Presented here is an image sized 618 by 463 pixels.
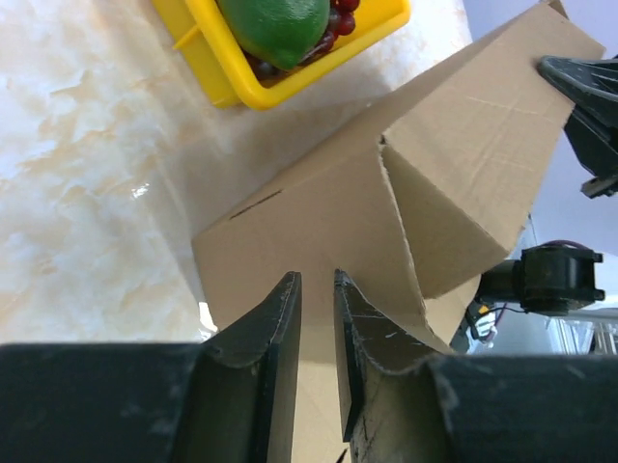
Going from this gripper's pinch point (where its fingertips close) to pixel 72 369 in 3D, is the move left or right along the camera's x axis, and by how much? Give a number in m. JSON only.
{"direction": "left", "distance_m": 0.022}

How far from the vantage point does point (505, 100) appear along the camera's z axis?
17.7cm

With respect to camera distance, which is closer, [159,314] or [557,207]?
[159,314]

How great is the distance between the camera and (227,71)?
229 millimetres

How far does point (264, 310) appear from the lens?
0.10 metres

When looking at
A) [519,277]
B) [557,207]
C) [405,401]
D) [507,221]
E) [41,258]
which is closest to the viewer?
[405,401]

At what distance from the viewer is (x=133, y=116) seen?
243 millimetres

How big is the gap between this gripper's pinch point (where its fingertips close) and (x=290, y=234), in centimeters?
3.5

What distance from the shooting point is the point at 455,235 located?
5.01 inches

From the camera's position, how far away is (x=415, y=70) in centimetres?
50.3

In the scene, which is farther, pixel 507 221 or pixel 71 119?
pixel 71 119

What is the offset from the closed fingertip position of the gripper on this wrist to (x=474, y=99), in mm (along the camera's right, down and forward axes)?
(70, -78, 17)

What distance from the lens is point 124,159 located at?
0.779 feet

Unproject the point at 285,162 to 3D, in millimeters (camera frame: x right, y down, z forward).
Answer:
(-25, -61, 330)

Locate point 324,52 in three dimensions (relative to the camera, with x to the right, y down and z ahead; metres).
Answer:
(0.009, -0.148, 0.310)

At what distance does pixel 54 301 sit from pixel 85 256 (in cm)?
2.9

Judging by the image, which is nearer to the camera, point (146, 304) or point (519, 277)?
point (146, 304)

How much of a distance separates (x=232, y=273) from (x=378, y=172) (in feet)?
0.44

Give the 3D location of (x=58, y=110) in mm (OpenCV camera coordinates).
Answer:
(-146, -70, 214)

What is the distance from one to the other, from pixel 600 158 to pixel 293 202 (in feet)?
0.67

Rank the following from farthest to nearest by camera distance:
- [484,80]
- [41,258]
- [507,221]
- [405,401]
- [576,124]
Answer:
[576,124]
[41,258]
[484,80]
[507,221]
[405,401]

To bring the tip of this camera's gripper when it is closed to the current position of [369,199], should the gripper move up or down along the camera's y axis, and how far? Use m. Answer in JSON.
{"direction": "up", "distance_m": 0.031}

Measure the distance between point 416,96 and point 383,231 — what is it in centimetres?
7.1

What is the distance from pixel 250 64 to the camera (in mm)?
263

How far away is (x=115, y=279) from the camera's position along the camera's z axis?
0.751 ft

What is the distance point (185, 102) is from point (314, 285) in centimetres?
17.6

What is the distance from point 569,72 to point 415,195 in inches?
6.34
